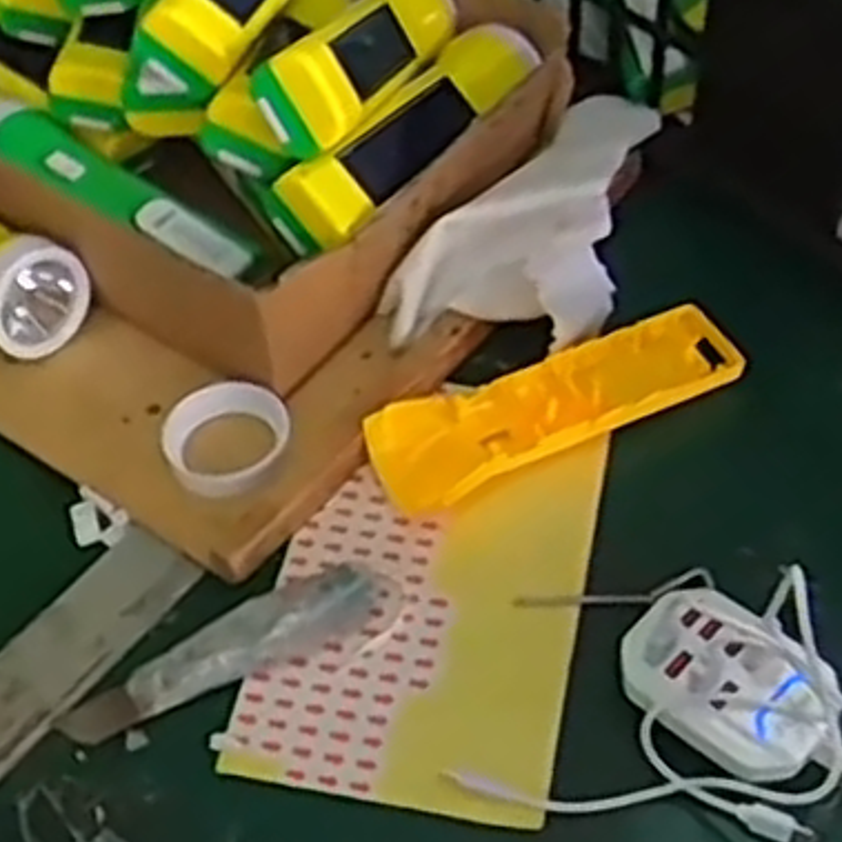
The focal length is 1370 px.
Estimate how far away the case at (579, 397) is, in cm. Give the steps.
Opposite edges: (373, 469), (737, 347)
Real span ≈ 16.4 cm
Apparent span = √((737 - 373)² + (469 - 347)²) = 384 px
Distance from the camera = focal length × real span / apparent span = 1370 × 16.4 / 384 = 58.5 cm
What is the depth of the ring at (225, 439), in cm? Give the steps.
Opposite edges: (159, 437), (290, 437)
Real span ≈ 5.6 cm
Apparent span = 290 - 159 = 131 px
Distance from the camera = focal length × real span / apparent span = 1370 × 5.6 / 131 = 58.6 cm
